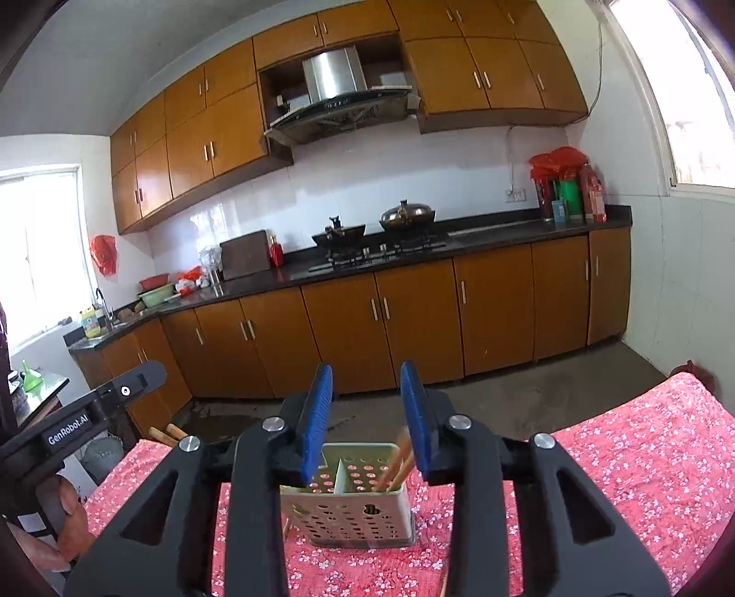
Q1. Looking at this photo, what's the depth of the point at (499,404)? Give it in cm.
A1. I'd estimate 125.8 cm.

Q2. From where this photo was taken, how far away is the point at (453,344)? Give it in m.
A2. I'd say 1.433 m.

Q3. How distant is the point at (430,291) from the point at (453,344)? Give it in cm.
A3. approx 31.9 cm

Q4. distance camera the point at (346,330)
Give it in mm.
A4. Close to 1472 mm.

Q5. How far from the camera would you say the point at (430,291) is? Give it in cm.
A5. It's about 136.4 cm away.

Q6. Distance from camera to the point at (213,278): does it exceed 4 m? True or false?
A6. false

